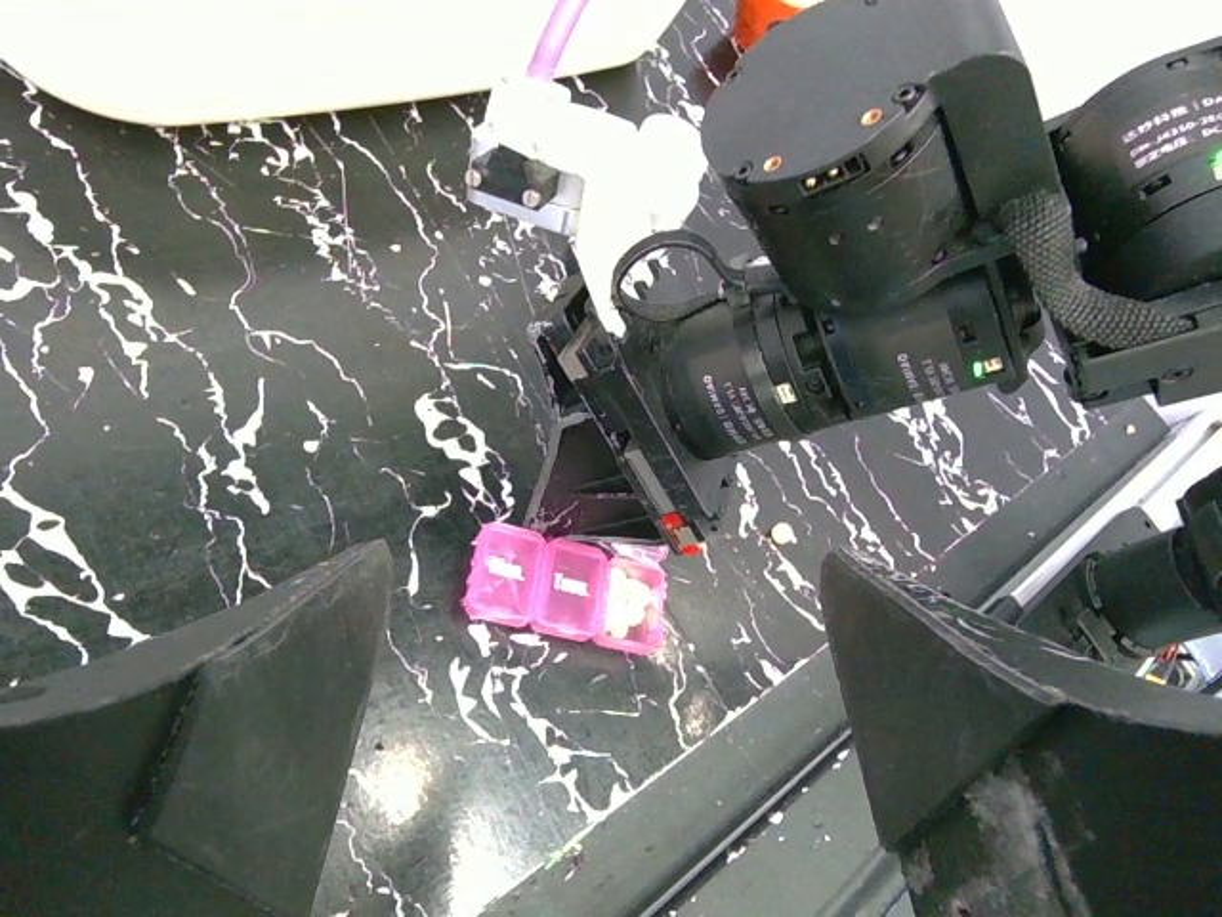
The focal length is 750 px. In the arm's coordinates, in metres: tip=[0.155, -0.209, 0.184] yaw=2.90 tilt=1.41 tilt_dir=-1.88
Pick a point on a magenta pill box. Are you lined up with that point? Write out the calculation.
Magenta pill box: pixel (562, 587)
Spot straight below the gripper: (435, 724)
Offset right in the picture: about 0.042 m
Offset up in the picture: about 0.056 m
Picture right, in the arm's axes = (cos(yaw), sin(yaw)) = (cos(2.90), sin(2.90)) = (-0.971, 0.239)
Picture up, in the arm's axes = (-sin(yaw), cos(yaw)) = (-0.239, -0.971)
Move = offset right * picture right + offset up * picture up = 0.042 * (-0.971, 0.239) + 0.056 * (-0.239, -0.971) = (-0.054, -0.044) m
New position = tip + move = (0.155, -0.209) + (-0.054, -0.044) = (0.101, -0.253) m
Length of the move = sqrt((-0.054)^2 + (-0.044)^2) = 0.070 m
Lined up (within 0.02 m)? 0.070 >= 0.02, so no
